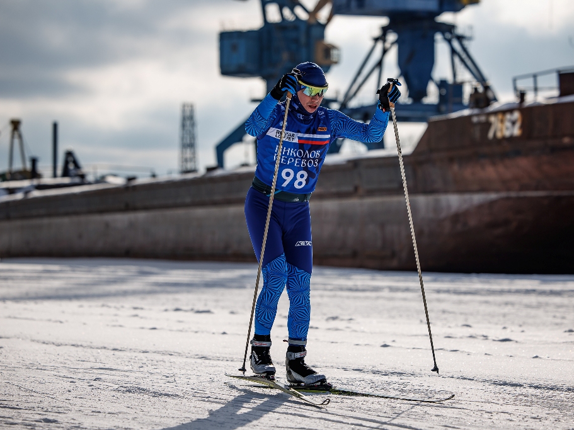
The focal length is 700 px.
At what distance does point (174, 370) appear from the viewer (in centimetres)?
461

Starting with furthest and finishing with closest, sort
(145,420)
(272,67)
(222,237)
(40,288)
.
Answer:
(272,67)
(222,237)
(40,288)
(145,420)

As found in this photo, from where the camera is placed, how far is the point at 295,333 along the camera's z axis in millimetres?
4429

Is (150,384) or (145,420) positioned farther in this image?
(150,384)

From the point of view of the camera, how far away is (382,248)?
15.3m

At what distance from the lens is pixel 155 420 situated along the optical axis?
334 cm

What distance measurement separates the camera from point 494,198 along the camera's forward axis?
44.9ft

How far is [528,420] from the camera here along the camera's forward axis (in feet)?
10.9

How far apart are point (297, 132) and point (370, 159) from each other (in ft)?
36.9

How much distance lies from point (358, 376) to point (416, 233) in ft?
33.7

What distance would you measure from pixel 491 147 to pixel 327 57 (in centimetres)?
2917

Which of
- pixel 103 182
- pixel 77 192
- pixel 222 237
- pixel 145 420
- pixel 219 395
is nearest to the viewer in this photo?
pixel 145 420

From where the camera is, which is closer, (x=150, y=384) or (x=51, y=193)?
(x=150, y=384)

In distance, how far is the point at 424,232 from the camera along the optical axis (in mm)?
14603

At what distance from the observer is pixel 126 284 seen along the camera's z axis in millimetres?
12259

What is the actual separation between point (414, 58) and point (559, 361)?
33.7m

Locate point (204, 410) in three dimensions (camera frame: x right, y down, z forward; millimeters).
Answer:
(-420, 998, 3588)

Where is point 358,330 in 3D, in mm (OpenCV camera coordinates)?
(671, 1087, 6615)

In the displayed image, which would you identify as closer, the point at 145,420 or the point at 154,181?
the point at 145,420

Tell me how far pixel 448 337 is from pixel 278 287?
2.21 metres

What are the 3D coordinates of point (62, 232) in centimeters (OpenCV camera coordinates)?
(-813, 64, 2562)

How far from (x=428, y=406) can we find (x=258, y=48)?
130 ft

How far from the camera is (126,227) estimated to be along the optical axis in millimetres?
22871
